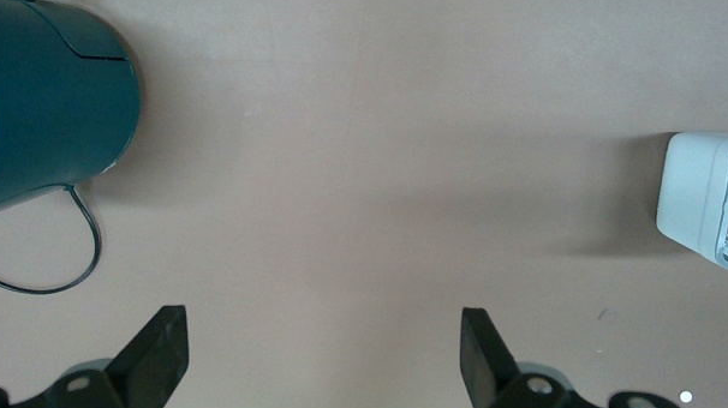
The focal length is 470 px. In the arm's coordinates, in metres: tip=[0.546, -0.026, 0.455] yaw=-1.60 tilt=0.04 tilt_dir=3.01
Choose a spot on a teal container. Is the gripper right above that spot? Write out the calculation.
Teal container: pixel (52, 85)
Spot straight below the gripper: (347, 164)
Error right in the picture ≈ -0.267 m
Error up in the picture ≈ 0.102 m
Picture right, in the arm's axes = (cos(yaw), sin(yaw)) = (cos(-1.60), sin(-1.60)) = (-0.029, -1.000)
Picture up, in the arm's axes = (-sin(yaw), cos(yaw)) = (1.000, -0.029)
Move = error right × picture right + error up × picture up = -0.267 × (-0.029, -1.000) + 0.102 × (1.000, -0.029) = (0.110, 0.264) m
Target = tip + move = (0.546, -0.026) + (0.110, 0.264) = (0.656, 0.238) m
Length of the move = √(0.110² + 0.264²) = 0.286 m
Lined up (within 0.02 m)? 0.286 ≥ 0.02, so no
